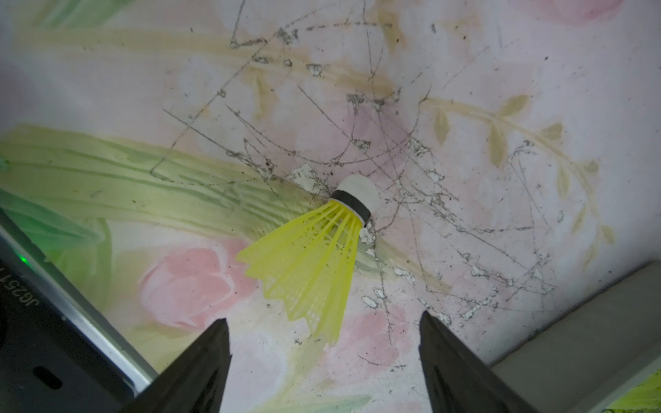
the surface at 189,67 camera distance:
116 mm
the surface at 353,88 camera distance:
137 mm
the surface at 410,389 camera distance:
201 mm
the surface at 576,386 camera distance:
169 mm
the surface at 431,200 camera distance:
165 mm
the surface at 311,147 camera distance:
138 mm
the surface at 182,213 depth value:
130 mm
